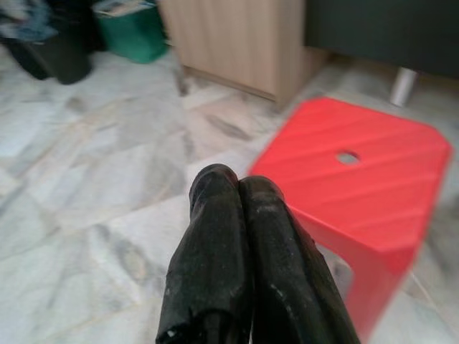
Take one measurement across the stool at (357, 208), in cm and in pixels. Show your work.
Real size ≈ 26.6 cm
Edges: (264, 150), (418, 246)
Size in pixels = √((418 − 264)² + (246 − 150)²) = 181 px
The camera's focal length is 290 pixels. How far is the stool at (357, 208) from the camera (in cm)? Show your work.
Depth = focal length × real size / size in pixels = 290 × 26.6 / 181 = 42.6 cm
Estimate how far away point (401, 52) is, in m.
0.906
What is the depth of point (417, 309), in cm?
72.5
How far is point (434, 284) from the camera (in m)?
0.755
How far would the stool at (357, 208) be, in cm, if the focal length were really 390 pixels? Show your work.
Depth = focal length × real size / size in pixels = 390 × 26.6 / 181 = 57.3 cm
